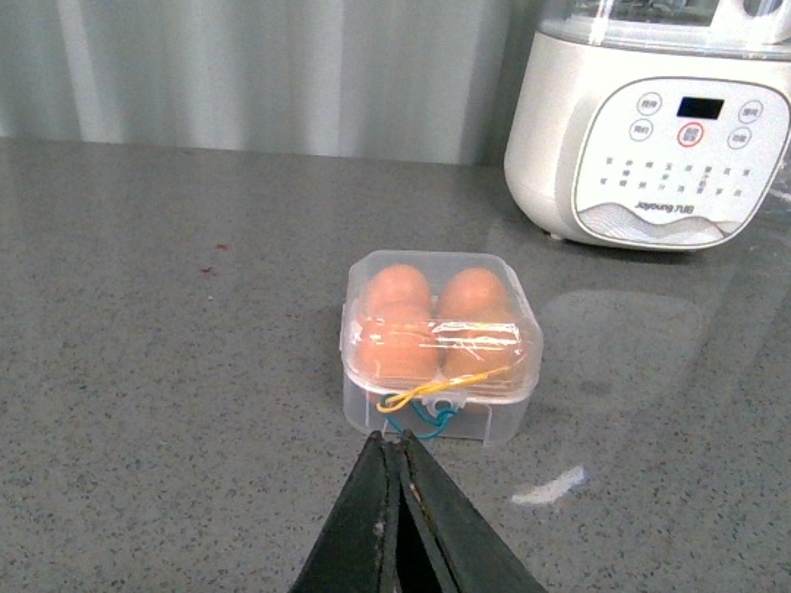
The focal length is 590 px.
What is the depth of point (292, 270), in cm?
46.3
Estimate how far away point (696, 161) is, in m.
0.446
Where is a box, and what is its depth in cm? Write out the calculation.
Position in the image: (440, 328)
Edge pixels: (340, 336), (541, 354)
Size in the image = √((541 - 340)² + (354 - 336)²) = 202 px
Real size ≈ 10.1 cm
Depth = focal length × real size / size in the image = 590 × 10.1 / 202 = 29.5 cm
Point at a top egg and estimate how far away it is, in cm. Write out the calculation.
Position in the image: (400, 283)
Edge pixels: (366, 292), (428, 285)
Size in the image = √((428 - 366)² + (292 - 285)²) = 62 px
Real size ≈ 3.5 cm
Depth = focal length × real size / size in the image = 590 × 3.5 / 62 = 33.3 cm
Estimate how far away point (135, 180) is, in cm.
62.6
